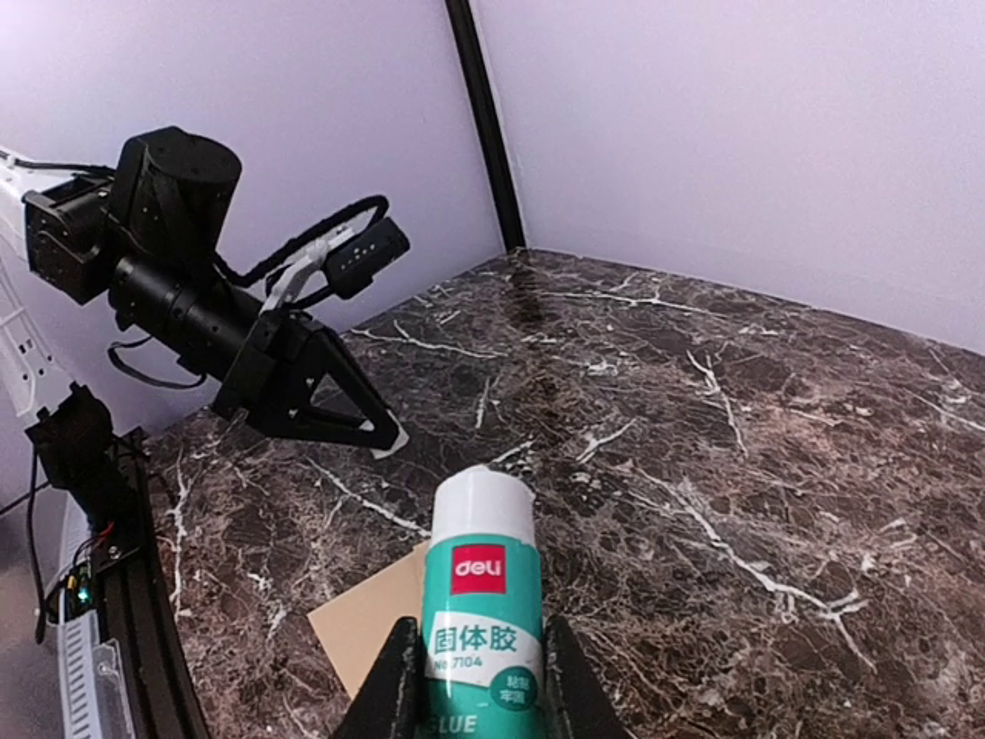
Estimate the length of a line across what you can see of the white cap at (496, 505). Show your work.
Real span: about 2.0 cm
Edge pixels: (434, 505), (531, 505)
Apparent span = 531 - 434 = 97 px
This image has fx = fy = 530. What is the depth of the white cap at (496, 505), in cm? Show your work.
Distance from the camera = focal length * real span / apparent span = 530 * 2.0 / 97 = 10.9 cm
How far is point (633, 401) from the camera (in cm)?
46.9
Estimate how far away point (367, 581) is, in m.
0.352
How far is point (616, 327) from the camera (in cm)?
59.3
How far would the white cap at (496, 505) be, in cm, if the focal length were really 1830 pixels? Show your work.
Distance from the camera = focal length * real span / apparent span = 1830 * 2.0 / 97 = 37.7 cm
